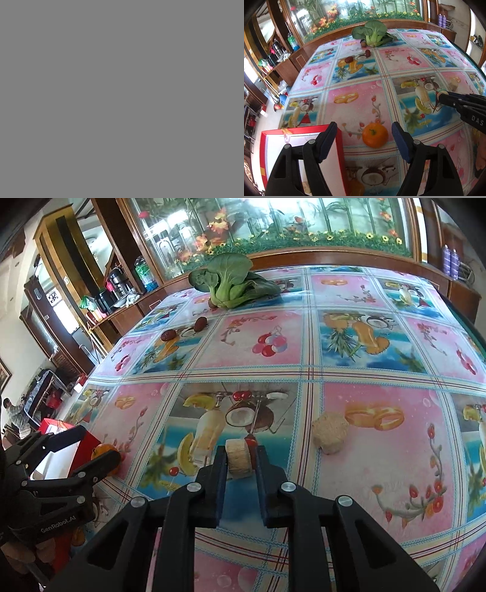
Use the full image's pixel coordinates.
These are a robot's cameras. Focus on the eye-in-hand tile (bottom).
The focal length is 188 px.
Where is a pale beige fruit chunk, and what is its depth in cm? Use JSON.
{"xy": [239, 458], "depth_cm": 11.5}
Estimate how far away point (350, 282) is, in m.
0.25
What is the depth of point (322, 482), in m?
0.10
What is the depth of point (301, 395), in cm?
14.8
